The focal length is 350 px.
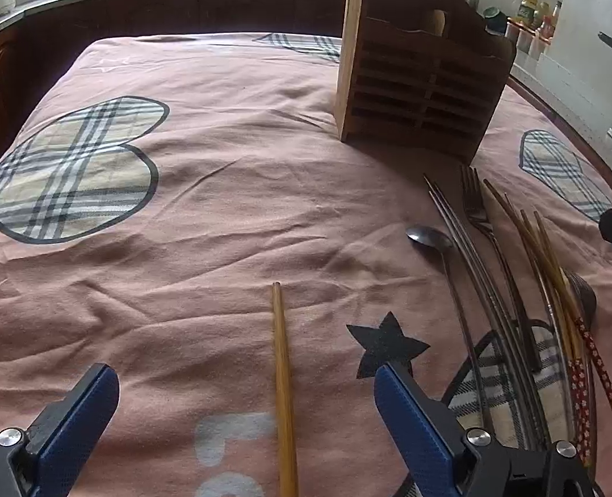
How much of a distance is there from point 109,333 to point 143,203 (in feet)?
0.31

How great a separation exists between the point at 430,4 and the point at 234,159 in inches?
9.46

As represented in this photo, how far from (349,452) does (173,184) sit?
0.20 m

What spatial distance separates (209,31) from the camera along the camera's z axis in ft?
3.67

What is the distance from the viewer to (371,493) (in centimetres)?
12.5

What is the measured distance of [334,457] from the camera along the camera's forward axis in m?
0.13

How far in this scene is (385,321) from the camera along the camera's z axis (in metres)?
0.18

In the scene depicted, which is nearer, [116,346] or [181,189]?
[116,346]

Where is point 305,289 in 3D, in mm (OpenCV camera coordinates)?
(0, 22, 188)

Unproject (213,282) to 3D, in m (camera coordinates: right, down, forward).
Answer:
(-0.049, 0.018, 0.179)

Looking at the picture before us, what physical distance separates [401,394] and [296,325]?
84 mm

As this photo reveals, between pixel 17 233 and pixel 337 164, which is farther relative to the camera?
pixel 337 164

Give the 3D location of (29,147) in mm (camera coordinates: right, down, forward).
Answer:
(-249, -101, 241)

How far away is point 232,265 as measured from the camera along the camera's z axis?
0.19 metres

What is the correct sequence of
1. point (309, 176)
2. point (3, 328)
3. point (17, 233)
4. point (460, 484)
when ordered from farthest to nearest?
1. point (309, 176)
2. point (17, 233)
3. point (3, 328)
4. point (460, 484)

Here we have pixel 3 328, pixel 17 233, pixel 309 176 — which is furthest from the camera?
pixel 309 176

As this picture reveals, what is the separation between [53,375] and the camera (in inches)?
5.08

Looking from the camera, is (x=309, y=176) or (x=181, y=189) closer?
(x=181, y=189)

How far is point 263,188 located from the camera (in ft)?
0.78

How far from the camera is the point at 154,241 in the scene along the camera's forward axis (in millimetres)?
191

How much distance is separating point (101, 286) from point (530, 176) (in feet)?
1.42

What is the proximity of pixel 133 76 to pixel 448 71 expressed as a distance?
1.133 ft

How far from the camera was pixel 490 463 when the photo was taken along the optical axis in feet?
0.20
